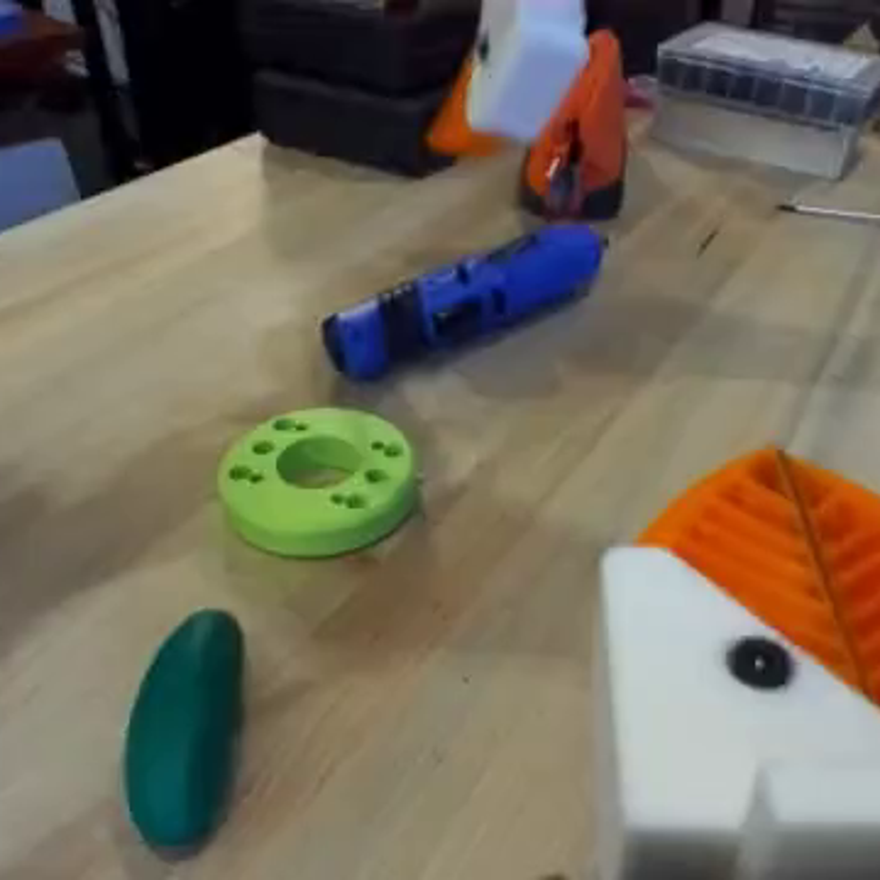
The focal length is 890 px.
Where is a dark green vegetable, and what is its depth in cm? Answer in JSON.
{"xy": [187, 717], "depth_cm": 28.9}
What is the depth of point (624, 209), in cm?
72.0
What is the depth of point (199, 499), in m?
0.41
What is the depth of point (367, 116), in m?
0.72
